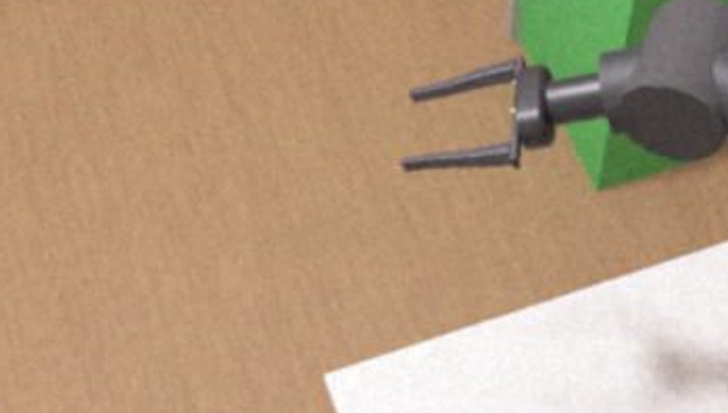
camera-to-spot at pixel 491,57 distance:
2.6 metres
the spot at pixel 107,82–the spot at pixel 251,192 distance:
0.4 metres
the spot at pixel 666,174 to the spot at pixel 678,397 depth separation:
1.0 metres
